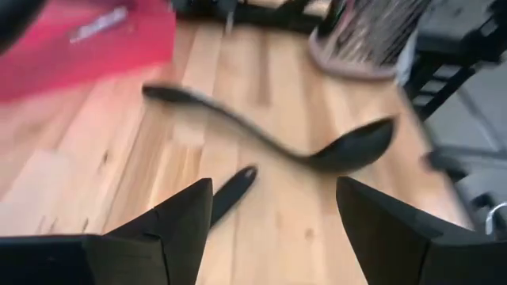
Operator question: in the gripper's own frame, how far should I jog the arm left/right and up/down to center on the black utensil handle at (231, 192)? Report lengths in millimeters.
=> left by 35 mm and down by 85 mm
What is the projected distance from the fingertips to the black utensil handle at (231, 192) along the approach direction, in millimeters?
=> 141 mm
